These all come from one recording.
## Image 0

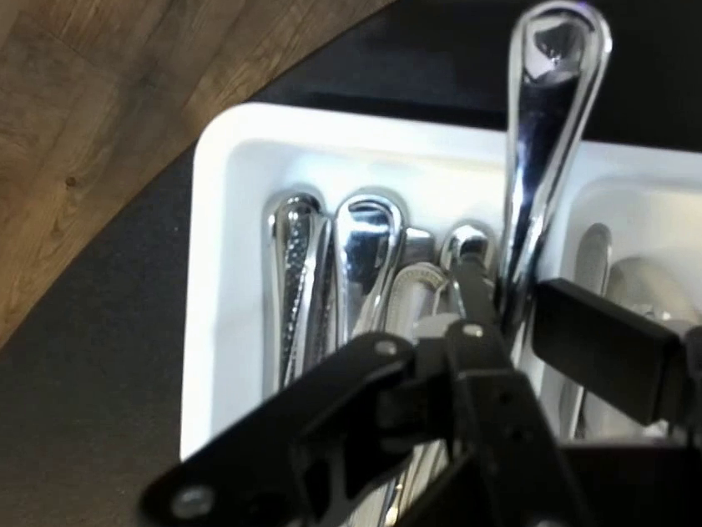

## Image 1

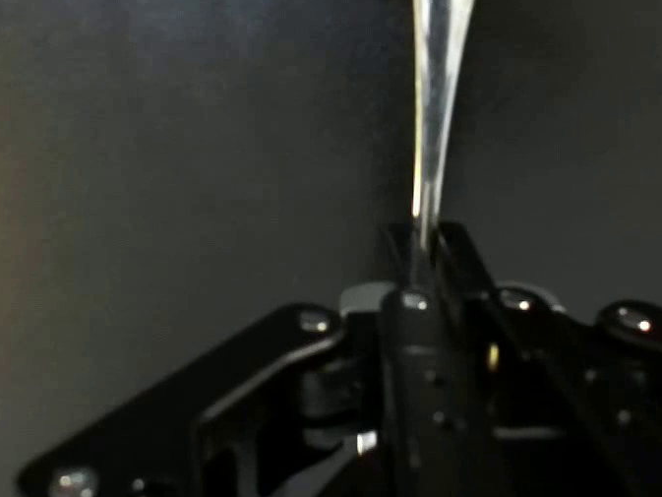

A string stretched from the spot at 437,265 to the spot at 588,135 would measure 5.7 centimeters.
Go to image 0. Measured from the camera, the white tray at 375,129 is 18.4 centimeters away.
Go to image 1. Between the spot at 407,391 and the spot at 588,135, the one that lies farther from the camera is the spot at 588,135.
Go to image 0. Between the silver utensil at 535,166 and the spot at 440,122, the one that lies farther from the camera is the spot at 440,122.
